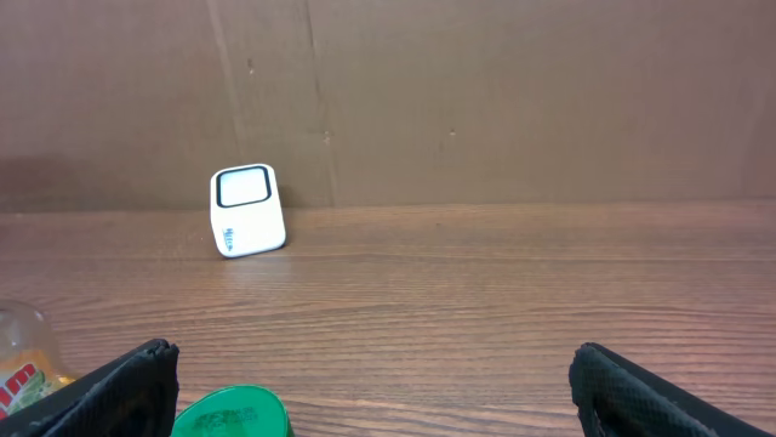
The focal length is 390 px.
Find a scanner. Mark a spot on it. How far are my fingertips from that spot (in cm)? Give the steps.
Where the fingertips would meet: at (383, 361), depth ~ 9.5 cm
Scanner: at (247, 210), depth ~ 51.3 cm
Ahead = object depth - fingertip depth = 51.3 - 9.5 = 41.8 cm
Right of the fingertips ~ -17.8 cm
Down from the fingertips ~ -4.3 cm
Distance = sqrt(ahead**2 + right**2 + down**2) = sqrt(41.8**2 + (-17.8)**2 + (-4.3)**2) = 45.6 cm
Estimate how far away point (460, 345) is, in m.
0.352
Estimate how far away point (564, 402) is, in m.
0.292
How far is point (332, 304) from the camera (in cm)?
42.0
